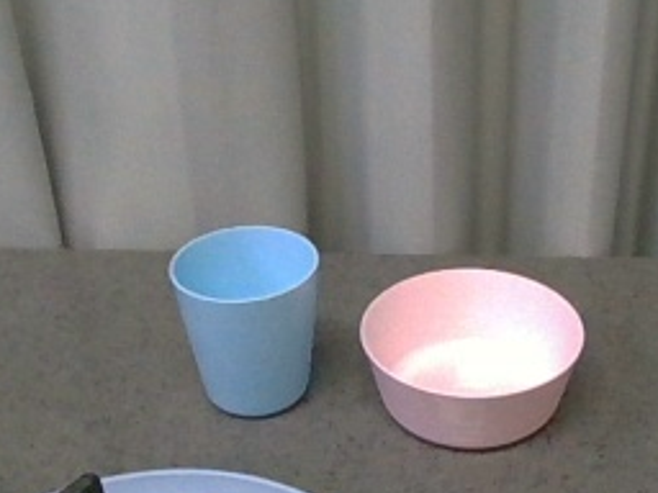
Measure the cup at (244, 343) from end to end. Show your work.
Actual size ≈ 10.4 cm
Edge pixels: (244, 227), (244, 414)
Size in pixels = 414 - 227 = 187 px
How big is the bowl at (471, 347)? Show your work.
Actual size ≈ 11.3 cm
Edge pixels: (368, 358), (577, 358)
Size in pixels = 577 - 368 = 209 px
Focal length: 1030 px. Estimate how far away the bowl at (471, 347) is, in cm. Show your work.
Distance = focal length * actual size / size in pixels = 1030 * 11.3 / 209 = 55.7 cm
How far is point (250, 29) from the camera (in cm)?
63.8
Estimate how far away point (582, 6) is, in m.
0.641
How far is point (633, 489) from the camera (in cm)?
50.4
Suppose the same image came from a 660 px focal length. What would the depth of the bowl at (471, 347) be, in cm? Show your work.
Distance = focal length * actual size / size in pixels = 660 * 11.3 / 209 = 35.7 cm
